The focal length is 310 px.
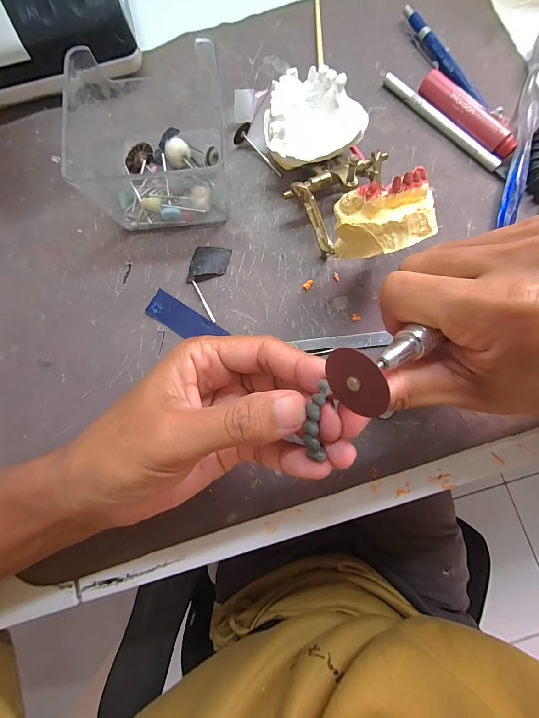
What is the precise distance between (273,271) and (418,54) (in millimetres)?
226

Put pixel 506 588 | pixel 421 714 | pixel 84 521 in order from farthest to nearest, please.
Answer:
pixel 506 588 → pixel 421 714 → pixel 84 521

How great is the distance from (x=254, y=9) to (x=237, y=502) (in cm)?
41.1

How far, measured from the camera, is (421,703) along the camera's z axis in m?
0.19

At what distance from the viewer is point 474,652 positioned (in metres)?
0.23

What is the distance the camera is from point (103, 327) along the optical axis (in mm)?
229

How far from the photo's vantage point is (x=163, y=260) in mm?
235

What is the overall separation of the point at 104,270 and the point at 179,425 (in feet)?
0.57

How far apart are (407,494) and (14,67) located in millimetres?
412

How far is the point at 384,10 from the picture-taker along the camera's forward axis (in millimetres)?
265

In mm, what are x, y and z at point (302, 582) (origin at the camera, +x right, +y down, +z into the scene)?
(43, 288, 395)

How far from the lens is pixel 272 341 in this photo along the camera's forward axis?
0.14m

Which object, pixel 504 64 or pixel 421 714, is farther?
pixel 504 64

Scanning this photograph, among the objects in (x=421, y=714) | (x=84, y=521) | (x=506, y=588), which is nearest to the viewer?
(x=84, y=521)

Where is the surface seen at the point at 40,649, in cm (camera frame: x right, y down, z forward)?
(-37.7, 47.8, 50.4)

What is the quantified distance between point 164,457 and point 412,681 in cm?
23.7

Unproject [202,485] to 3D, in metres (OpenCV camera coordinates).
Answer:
(-0.036, 0.068, 0.165)

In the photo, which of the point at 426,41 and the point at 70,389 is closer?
the point at 70,389

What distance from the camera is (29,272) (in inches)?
9.31

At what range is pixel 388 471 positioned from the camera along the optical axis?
207 mm

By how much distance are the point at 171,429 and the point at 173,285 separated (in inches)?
5.66

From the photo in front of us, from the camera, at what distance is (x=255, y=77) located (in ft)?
0.85

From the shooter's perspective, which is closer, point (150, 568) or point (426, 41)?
point (150, 568)
